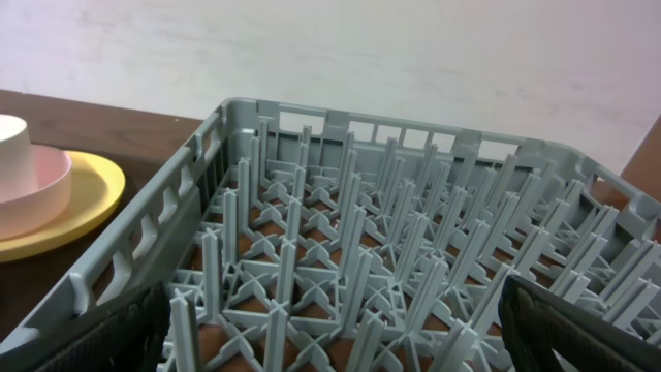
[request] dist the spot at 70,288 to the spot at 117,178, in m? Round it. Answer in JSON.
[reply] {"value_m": 0.25}
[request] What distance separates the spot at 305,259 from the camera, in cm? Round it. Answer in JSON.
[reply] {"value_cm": 32}
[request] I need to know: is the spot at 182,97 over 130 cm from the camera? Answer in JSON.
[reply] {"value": false}
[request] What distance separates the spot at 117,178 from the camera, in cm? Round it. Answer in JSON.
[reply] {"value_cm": 39}
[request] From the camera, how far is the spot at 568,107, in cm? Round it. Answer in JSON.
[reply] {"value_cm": 55}
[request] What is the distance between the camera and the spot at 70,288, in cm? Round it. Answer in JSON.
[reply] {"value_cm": 17}
